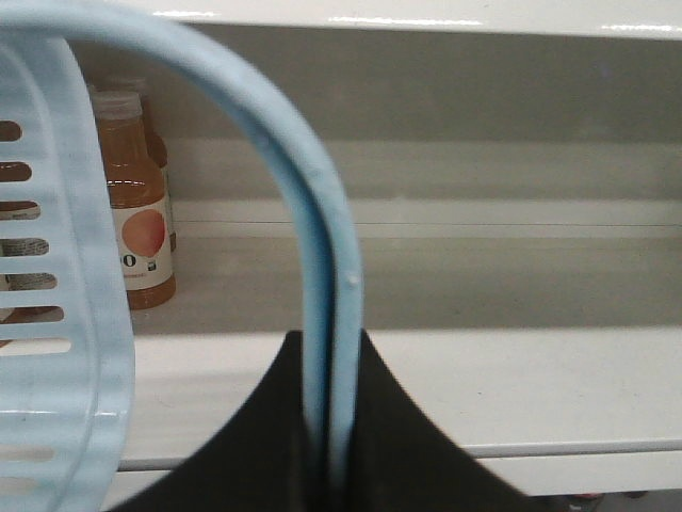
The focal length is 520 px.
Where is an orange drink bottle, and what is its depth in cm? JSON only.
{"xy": [136, 208], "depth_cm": 42.6}
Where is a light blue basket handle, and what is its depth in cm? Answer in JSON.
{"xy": [321, 234], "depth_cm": 8.9}
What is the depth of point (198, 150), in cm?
55.8
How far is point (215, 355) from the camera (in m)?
0.418
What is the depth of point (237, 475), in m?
0.064
